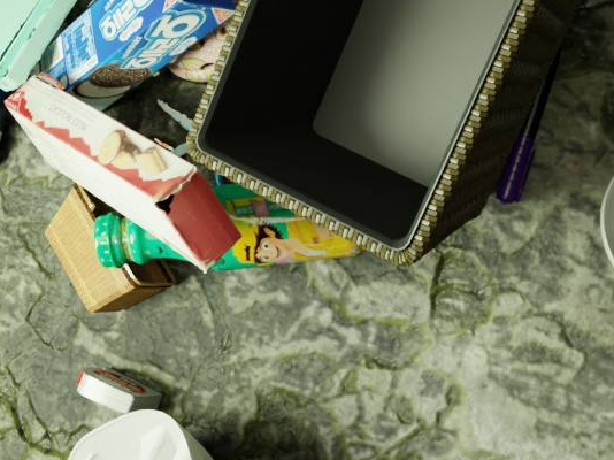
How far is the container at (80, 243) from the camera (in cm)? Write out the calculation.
Opposite edges: (69, 191), (174, 284)
Actual size across the view ≈ 12.2 cm
Size in pixels = √((174 - 69)² + (284 - 191)²) = 140 px
Focal length ≈ 1060 px
Depth = focal length × actual size / size in pixels = 1060 × 12.2 / 140 = 92.4 cm
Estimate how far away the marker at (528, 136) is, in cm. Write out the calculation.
Opposite edges: (560, 51), (504, 204)
Actual size across the view ≈ 12.3 cm
Size in pixels = √((560 - 504)² + (204 - 51)²) = 163 px
Depth = focal length × actual size / size in pixels = 1060 × 12.3 / 163 = 80.0 cm
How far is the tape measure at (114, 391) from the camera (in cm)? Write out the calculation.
Opposite edges: (78, 375), (157, 408)
Actual size across the view ≈ 7.2 cm
Size in pixels = √((157 - 78)² + (408 - 375)²) = 86 px
Depth = focal length × actual size / size in pixels = 1060 × 7.2 / 86 = 88.7 cm
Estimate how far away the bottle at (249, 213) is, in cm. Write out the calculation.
Opposite edges: (94, 249), (359, 249)
Actual size across the view ≈ 20.9 cm
Size in pixels = 359 - 94 = 265 px
Depth = focal length × actual size / size in pixels = 1060 × 20.9 / 265 = 83.6 cm
